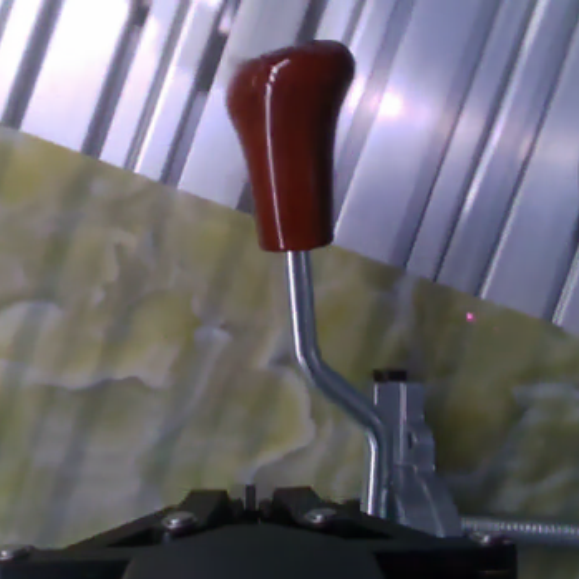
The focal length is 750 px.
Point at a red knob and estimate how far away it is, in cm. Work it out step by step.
Pixel: (287, 88)
Edge pixels: (269, 249), (295, 46)
Apparent span = sqrt((295 - 269)^2 + (249 - 46)^2) = 205 px
Real span: about 7.2 cm
Distance from the camera = focal length * real span / apparent span = 750 * 7.2 / 205 = 26.3 cm
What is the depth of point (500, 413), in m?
0.37
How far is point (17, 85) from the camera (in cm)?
36.0
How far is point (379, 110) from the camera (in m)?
0.37
